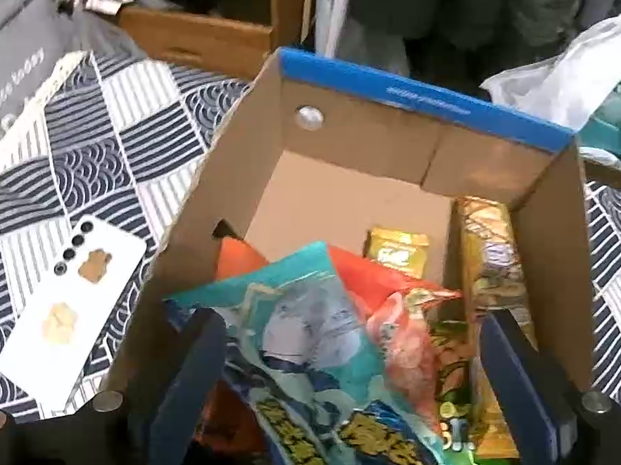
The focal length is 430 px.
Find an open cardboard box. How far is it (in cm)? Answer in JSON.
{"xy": [410, 119], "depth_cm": 31.3}
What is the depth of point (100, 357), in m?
0.266
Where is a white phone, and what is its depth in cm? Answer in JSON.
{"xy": [70, 310], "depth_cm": 27.9}
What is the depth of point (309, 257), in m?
0.238
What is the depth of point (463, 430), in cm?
21.5
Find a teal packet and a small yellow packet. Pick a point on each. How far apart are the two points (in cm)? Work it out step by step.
Teal packet: at (310, 346), depth ~ 19.9 cm
Small yellow packet: at (396, 252), depth ~ 30.7 cm
Difference in the image plane ~ 6.2 cm
Depth difference = 30.7 - 19.9 = 10.8 cm
Straight-line distance = sqrt(difference in the image plane**2 + depth difference**2) = sqrt(6.2**2 + 10.8**2) = 12.5 cm
